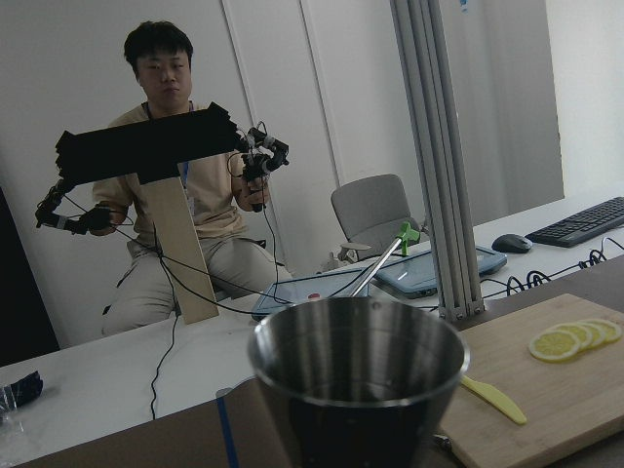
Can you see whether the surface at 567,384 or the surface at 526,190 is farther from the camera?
surface at 526,190
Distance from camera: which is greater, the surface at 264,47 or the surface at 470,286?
surface at 264,47
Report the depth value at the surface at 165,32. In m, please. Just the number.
1.47
